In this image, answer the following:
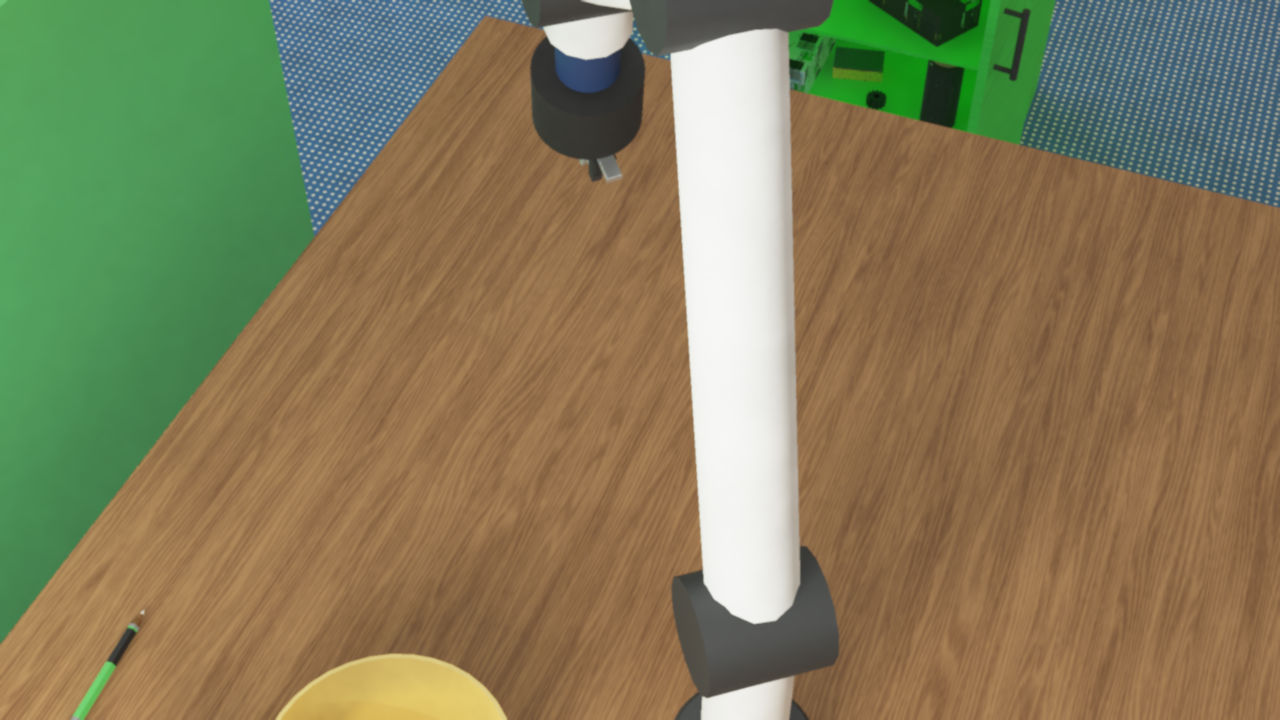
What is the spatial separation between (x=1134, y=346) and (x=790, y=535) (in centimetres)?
61.0

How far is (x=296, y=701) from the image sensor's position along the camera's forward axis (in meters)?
1.15

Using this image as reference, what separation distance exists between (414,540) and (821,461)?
1.131 ft

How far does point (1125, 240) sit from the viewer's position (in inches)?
63.11

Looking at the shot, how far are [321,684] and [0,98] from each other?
2.364ft

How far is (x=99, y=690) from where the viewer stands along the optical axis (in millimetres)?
1261

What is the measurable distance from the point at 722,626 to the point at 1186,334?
67.4 cm

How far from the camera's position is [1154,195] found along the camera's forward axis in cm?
164.7

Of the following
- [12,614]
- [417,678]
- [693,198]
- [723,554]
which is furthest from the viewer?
[12,614]

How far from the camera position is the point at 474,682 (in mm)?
1162

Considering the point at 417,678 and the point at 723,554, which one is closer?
the point at 723,554

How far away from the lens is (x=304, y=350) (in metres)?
1.50

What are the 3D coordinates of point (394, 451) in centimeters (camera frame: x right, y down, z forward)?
(-20.7, 7.7, 142.6)

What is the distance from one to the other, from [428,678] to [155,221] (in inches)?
34.35

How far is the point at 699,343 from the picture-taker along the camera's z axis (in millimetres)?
947

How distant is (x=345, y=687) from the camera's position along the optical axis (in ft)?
3.89

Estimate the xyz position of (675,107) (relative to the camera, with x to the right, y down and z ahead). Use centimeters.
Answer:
(1.8, -13.1, 87.9)

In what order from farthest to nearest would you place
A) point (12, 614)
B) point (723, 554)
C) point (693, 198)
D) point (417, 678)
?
point (12, 614), point (417, 678), point (723, 554), point (693, 198)

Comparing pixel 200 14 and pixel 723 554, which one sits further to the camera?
pixel 200 14

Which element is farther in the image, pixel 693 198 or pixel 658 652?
pixel 658 652

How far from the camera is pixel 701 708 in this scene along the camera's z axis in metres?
1.22

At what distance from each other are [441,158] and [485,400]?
1.077 ft

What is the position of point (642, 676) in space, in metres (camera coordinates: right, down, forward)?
(0.002, 0.239, 1.276)
